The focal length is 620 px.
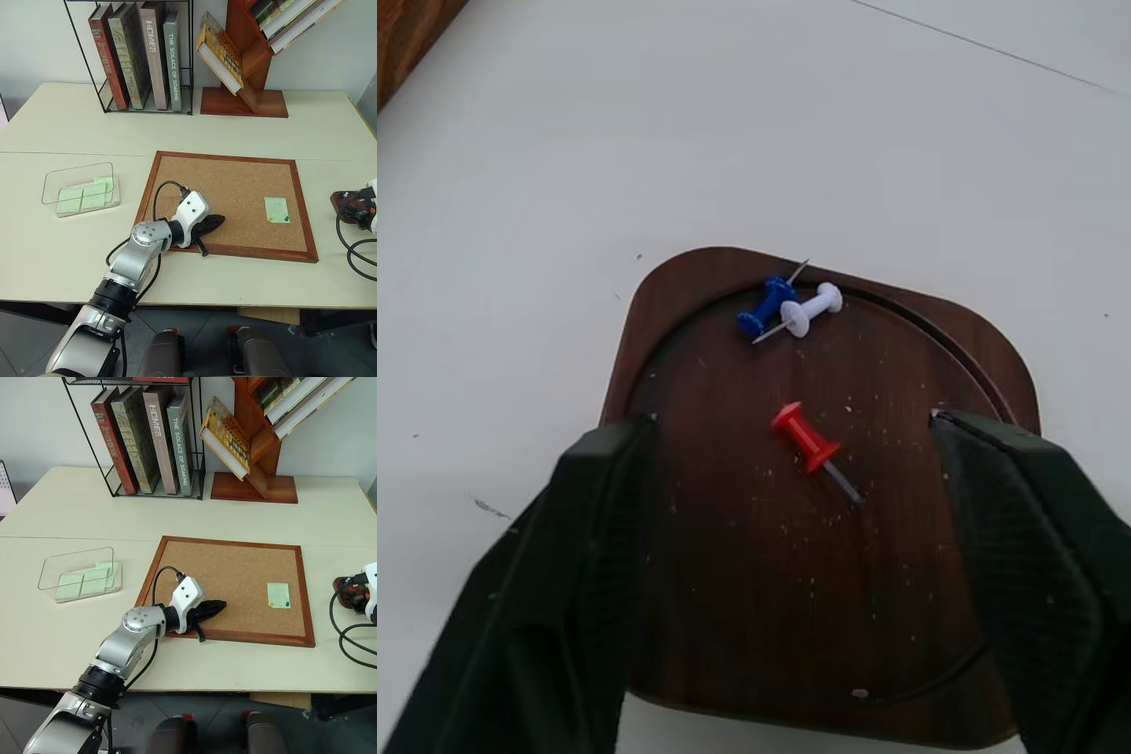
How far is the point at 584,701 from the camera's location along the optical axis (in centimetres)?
6.5

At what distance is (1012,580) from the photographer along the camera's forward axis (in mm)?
77

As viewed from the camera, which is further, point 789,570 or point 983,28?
point 983,28

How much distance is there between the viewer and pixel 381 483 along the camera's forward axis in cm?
11.0

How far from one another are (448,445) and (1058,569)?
0.10 meters

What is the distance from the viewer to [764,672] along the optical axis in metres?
0.11

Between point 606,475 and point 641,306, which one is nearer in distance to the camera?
point 606,475

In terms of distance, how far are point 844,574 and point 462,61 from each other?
0.16 meters

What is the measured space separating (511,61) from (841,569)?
15.4cm

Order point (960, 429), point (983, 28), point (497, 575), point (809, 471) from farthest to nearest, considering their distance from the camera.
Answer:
1. point (983, 28)
2. point (809, 471)
3. point (960, 429)
4. point (497, 575)

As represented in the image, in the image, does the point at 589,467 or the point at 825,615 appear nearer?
the point at 589,467

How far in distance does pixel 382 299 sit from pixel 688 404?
0.222ft

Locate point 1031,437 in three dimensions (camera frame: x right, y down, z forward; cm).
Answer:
(3.8, 0.8, 8.5)

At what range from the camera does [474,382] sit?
0.403ft

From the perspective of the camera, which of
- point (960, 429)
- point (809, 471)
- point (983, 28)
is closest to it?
point (960, 429)

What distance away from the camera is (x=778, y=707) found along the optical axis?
0.348 feet

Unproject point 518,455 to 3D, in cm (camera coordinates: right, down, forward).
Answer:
(-4.6, 1.5, 11.9)

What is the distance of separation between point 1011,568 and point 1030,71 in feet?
0.73

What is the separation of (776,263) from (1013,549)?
9.1 centimetres

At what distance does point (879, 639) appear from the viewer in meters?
0.12

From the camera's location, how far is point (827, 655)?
11.2 cm

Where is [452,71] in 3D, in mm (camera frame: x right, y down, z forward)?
(-78, -79, 156)

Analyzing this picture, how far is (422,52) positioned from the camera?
15.3cm
